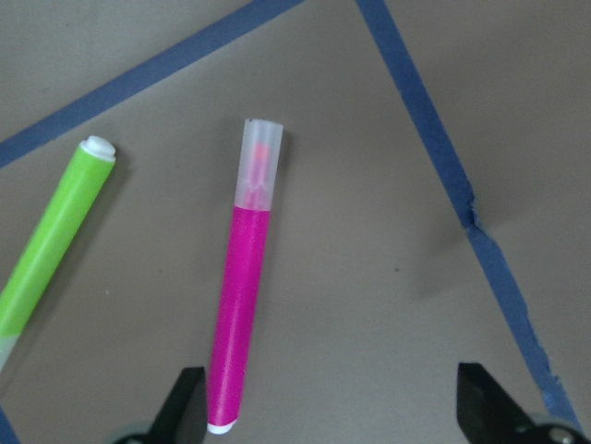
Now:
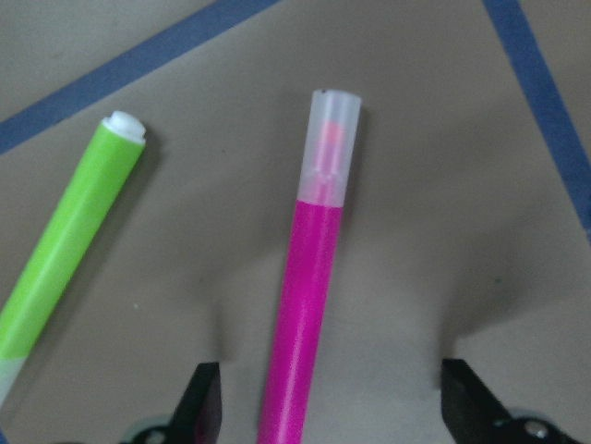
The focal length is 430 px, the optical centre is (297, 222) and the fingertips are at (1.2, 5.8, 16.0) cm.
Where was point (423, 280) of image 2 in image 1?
[337, 270]
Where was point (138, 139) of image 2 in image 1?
[110, 158]
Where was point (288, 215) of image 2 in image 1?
[228, 217]
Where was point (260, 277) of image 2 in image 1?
[208, 267]
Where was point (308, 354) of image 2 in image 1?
[244, 331]
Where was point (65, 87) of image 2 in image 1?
[51, 115]
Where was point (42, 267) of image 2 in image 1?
[32, 261]
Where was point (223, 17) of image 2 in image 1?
[176, 60]
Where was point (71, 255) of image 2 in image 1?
[55, 252]
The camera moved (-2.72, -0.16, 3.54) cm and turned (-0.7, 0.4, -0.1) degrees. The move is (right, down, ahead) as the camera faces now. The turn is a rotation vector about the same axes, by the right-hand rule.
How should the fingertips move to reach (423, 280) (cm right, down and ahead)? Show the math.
Match in image 1: (337, 270)
Lens distortion: small
With the camera's turn undone = (337, 270) rotated by (0.7, -0.4, 0.1) degrees = (334, 265)
Parallax in x = 334 - 423 = -89 px
Pixels from centre = 334 - 297 = 37 px
Depth = (focal length · move right - pixels from centre · move ahead) / parallax = (430 · (-2.72) - 37 · 3.54) / (-89) = (-1169.6 - 130.98) / (-89) = -1300.58 / (-89) = 14.6 cm
Right of the camera = (x - centre x) · depth / focal length = (423 - 297) · 14.6 / 430 = 4.3 cm
Down from the camera = (y - centre y) · depth / focal length = (280 - 222) · 14.6 / 430 = 2.0 cm
Offset = (right, down, depth) - fingertips = (4.3, 2.0, 14.6) - (1.2, 5.8, 16.0) = (3.1, -3.8, -1.4) cm
If I closed now, would that point be between the fingertips? no
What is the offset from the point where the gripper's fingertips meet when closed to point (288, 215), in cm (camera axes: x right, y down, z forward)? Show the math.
Match in image 1: (228, 217)
Lens distortion: small
With the camera's turn undone = (228, 217) rotated by (0.7, -0.4, 0.1) degrees = (225, 212)
Parallax in x = 225 - 288 = -63 px
Pixels from centre = 225 - 297 = -72 px
Depth = (focal length · move right - pixels from centre · move ahead) / parallax = (430 · (-2.72) - (-72) · 3.54) / (-63) = (-1169.6 - (-254.88)) / (-63) = -914.72 / (-63) = 14.5 cm
Right of the camera = (x - centre x) · depth / focal length = (288 - 297) · 14.5 / 430 = -0.3 cm
Down from the camera = (y - centre y) · depth / focal length = (215 - 222) · 14.5 / 430 = -0.2 cm
Offset = (right, down, depth) - fingertips = (-0.3, -0.2, 14.5) - (1.2, 5.8, 16.0) = (-1.5, -6.0, -1.5) cm
If I closed now, would that point be between the fingertips? no
